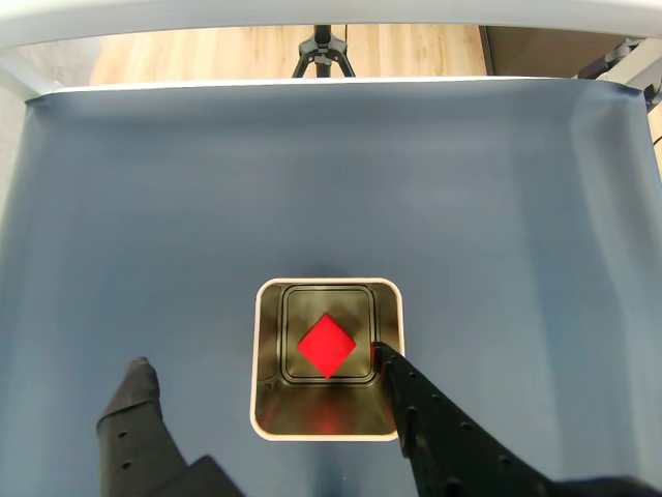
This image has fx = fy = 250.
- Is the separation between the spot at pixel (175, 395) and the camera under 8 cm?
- no
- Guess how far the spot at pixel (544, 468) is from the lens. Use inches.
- Roughly 7 in.
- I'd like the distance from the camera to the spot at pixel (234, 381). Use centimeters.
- The spot at pixel (234, 381) sits about 19 cm away.
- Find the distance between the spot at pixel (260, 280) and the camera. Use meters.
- Somewhere near 0.20 m.
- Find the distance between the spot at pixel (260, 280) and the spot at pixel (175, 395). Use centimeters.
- The distance is about 11 cm.
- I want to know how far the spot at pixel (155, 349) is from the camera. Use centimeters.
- About 20 cm from the camera.
